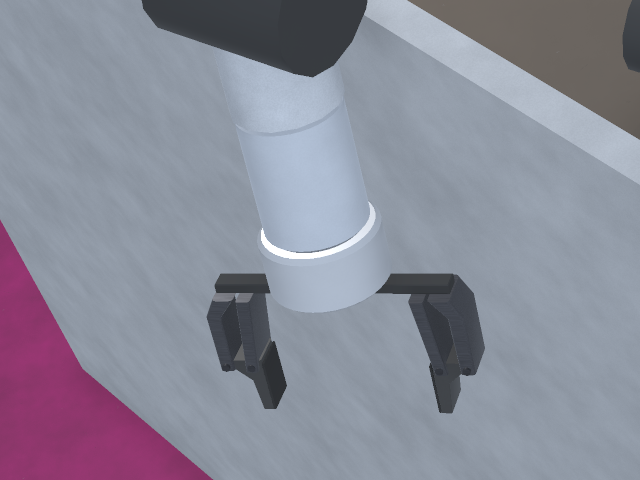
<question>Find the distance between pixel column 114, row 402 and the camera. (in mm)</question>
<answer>2258mm</answer>
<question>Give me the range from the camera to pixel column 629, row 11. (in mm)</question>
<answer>1413mm</answer>
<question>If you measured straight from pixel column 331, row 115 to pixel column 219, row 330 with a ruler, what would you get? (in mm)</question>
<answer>162mm</answer>
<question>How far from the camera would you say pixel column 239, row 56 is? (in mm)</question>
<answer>1038mm</answer>
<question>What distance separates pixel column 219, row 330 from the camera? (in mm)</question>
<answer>1168mm</answer>
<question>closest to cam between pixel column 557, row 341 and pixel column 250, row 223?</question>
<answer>pixel column 557, row 341</answer>
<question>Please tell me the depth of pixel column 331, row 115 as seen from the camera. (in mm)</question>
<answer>1065mm</answer>
